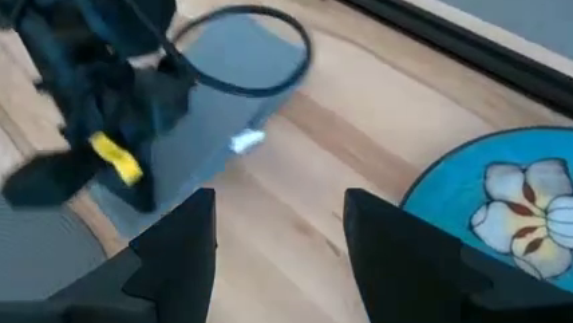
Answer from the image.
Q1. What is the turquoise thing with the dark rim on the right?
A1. It is a round, flat, plate-like item decorated with a large cream-coloured flower.

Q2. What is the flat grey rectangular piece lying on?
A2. It is lying on the light wooden surface.

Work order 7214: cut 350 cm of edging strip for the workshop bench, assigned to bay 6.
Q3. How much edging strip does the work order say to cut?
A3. The work order says to cut 350 cm of edging strip.

Q4. Give an estimate of the distance between the grey cloth napkin at column 221, row 154 and pixel column 269, row 178. Report lengths in centimetres. Leave out the unit.
A4. 5.0

Q5. The grey cloth napkin at column 221, row 154 is how far from the camera (centimetres)? Leave out the unit.
A5. 39.3

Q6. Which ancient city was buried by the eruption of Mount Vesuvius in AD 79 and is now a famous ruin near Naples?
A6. Pompeii

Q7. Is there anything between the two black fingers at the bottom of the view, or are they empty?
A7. Nothing, they're empty

